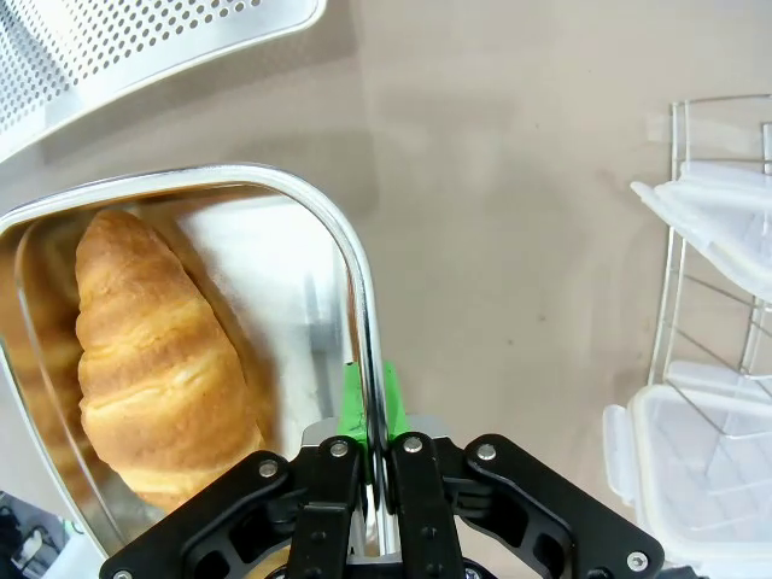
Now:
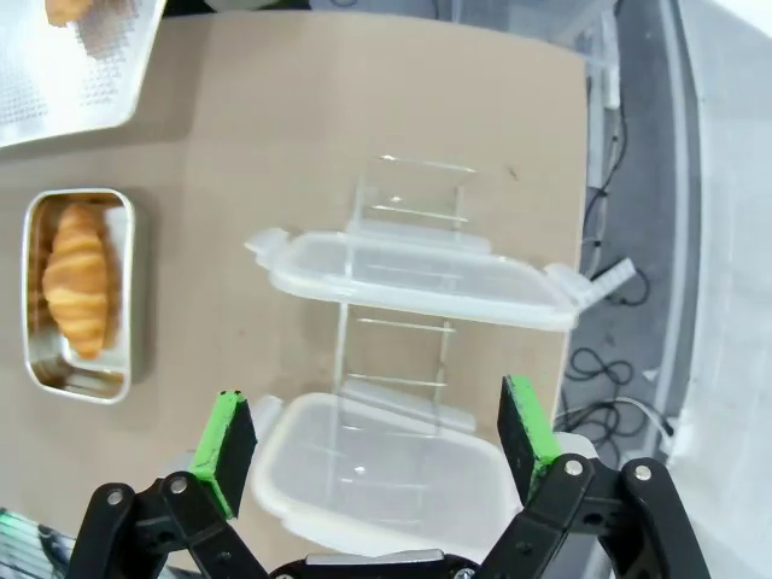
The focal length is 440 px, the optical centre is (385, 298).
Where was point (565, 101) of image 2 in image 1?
out of view
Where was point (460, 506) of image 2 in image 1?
[738, 474]
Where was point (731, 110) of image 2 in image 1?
out of view
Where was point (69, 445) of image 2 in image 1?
hidden
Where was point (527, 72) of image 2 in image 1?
out of view
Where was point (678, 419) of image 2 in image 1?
out of view
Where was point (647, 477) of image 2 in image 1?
on the gripper
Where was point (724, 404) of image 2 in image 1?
out of view
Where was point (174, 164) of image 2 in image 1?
[416, 92]
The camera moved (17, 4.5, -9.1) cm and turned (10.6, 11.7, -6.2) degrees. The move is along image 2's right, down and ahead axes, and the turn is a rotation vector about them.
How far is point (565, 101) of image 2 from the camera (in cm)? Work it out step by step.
In image 1: out of view, so can't triangulate
Estimated depth: about 36.7 cm
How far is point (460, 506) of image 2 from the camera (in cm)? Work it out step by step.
In image 1: (738, 474)
Lens distortion: too large to triangulate
Estimated depth: about 39.7 cm
